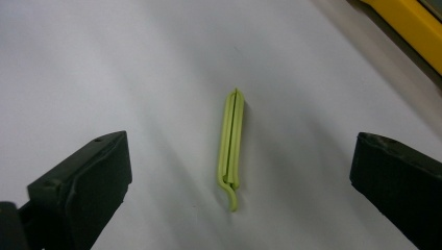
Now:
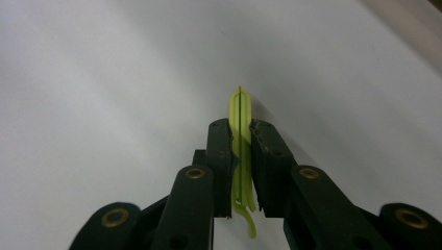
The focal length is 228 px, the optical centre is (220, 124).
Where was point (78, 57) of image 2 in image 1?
[103, 46]
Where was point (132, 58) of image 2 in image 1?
[152, 55]
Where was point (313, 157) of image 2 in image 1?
[303, 164]
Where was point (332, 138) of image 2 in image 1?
[321, 149]
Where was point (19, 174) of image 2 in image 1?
[19, 140]
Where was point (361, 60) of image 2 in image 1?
[349, 88]
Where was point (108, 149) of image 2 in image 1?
[114, 129]
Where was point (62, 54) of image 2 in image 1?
[88, 41]
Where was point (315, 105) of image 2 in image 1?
[308, 119]
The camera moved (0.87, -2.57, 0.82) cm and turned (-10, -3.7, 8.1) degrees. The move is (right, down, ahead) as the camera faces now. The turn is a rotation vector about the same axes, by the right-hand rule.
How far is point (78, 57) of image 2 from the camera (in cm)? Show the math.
In image 1: (103, 46)
Lens distortion: small
Corrected for the turn = (103, 46) rotated by (10, 3.7, -8.1) degrees = (101, 19)
Disparity in y = 19 - 57 = -38 px
Pixels from centre = 19 - 124 = -105 px
Depth = (focal length * move down - pixels from centre * move ahead) / disparity = (228 * (-2.57) - (-105) * 0.82) / (-38) = (-585.96 - (-86.1)) / (-38) = -499.86 / (-38) = 13.2 cm
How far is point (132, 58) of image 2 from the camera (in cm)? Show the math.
In image 1: (152, 55)
Lens distortion: small
Corrected for the turn = (152, 55) rotated by (10, 3.7, -8.1) degrees = (151, 21)
Disparity in y = 21 - 58 = -37 px
Pixels from centre = 21 - 124 = -103 px
Depth = (focal length * move down - pixels from centre * move ahead) / disparity = (228 * (-2.57) - (-103) * 0.82) / (-37) = (-585.96 - (-84.46)) / (-37) = -501.5 / (-37) = 13.6 cm
